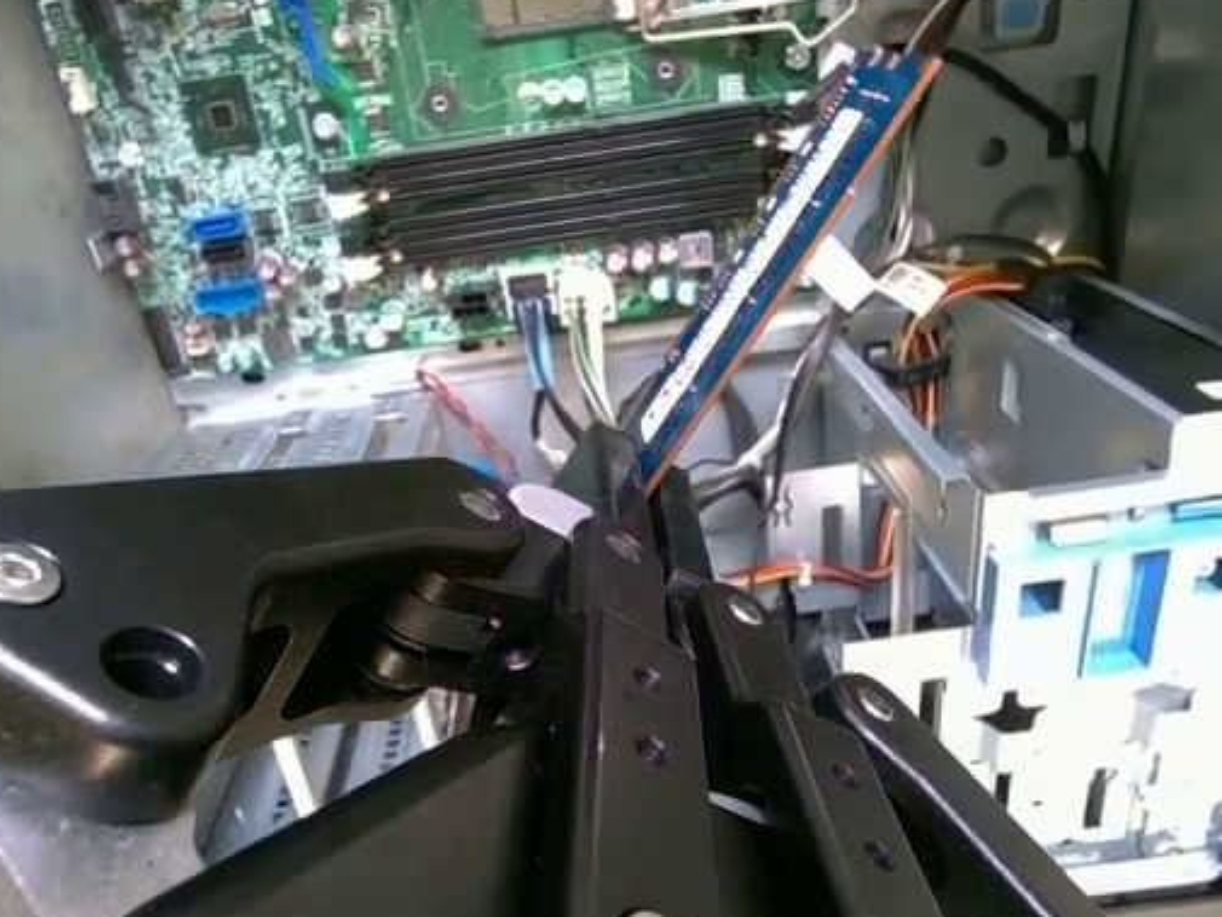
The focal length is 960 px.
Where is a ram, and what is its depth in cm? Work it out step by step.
Location: (790, 248)
Endpoints: (642, 446), (902, 55)
Size in pixels = √((902 - 642)² + (446 - 55)²) = 470 px
Actual size ≈ 6.8 cm
Depth = focal length × actual size / size in pixels = 960 × 6.8 / 470 = 13.9 cm
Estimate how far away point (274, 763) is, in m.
0.361
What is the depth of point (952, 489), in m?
0.250
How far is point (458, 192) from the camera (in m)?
0.322
